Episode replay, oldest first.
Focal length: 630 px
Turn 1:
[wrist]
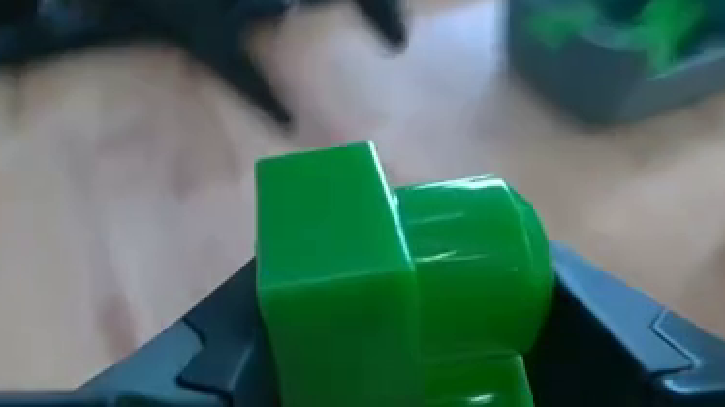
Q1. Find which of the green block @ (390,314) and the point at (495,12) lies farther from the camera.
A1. the point at (495,12)

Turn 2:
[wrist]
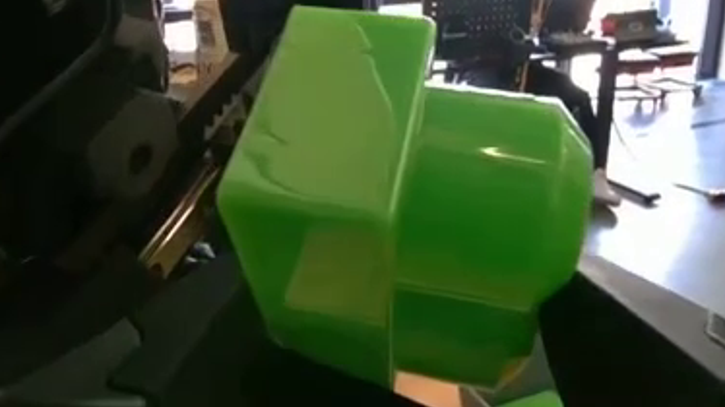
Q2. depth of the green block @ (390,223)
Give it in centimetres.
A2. about 7.5 centimeters

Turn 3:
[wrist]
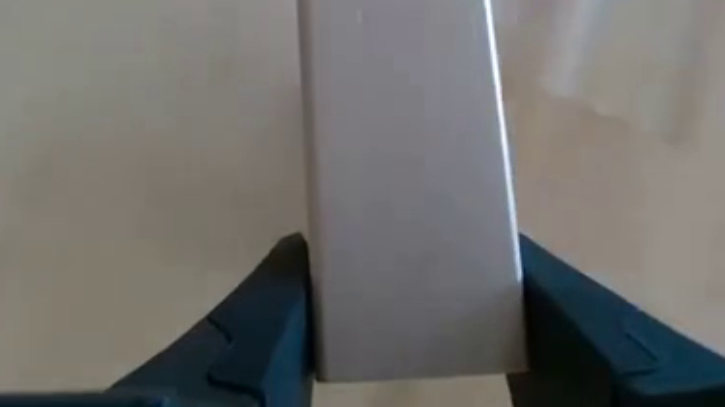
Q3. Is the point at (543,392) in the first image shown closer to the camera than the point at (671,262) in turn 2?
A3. yes

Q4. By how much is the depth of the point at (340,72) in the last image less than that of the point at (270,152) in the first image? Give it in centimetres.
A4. 32.5 centimeters

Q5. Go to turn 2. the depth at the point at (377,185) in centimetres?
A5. about 7.6 centimeters

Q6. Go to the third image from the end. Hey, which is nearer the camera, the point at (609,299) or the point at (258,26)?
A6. the point at (609,299)

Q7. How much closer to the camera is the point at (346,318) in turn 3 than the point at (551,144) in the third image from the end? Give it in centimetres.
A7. 34.9 centimeters

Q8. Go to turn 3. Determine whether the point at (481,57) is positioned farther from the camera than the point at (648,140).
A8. no

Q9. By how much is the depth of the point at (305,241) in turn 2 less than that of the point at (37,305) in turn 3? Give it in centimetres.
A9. 4.4 centimeters

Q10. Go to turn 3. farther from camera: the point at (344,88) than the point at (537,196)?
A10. no

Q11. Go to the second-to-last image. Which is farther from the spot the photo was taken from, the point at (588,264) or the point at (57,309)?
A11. the point at (57,309)

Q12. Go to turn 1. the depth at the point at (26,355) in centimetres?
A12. about 30.2 centimeters

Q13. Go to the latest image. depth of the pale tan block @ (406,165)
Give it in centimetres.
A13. about 8.8 centimeters

